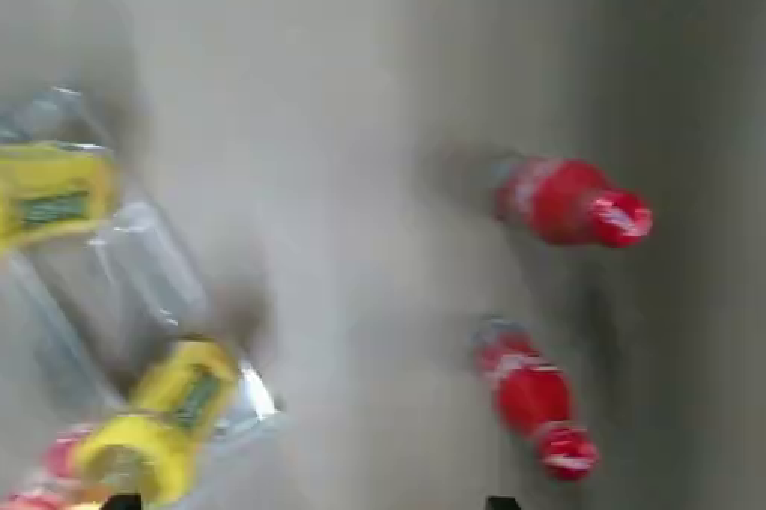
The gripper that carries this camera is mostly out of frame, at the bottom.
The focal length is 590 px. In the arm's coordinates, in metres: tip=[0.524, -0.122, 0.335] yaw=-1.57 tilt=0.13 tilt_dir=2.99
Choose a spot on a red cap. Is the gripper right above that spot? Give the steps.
Red cap: pixel (622, 218)
Where the gripper would land: (353, 273)
Offset right in the image ≈ 0.141 m
Offset up in the image ≈ 0.060 m
Image right, in the arm's axes = (cos(yaw), sin(yaw)) = (cos(-1.57), sin(-1.57)) = (0.001, -1.000)
Image up, in the arm's axes = (-sin(yaw), cos(yaw)) = (1.000, 0.001)
Move = offset right * image right + offset up * image up = 0.141 * (0.001, -1.000) + 0.060 * (1.000, 0.001) = (0.060, -0.141) m
Target = tip + move = (0.524, -0.122) + (0.060, -0.141) = (0.584, -0.263) m
Length of the move = sqrt(0.060^2 + (-0.141)^2) = 0.153 m
Lined up (within 0.02 m)? 0.153 >= 0.02, so no
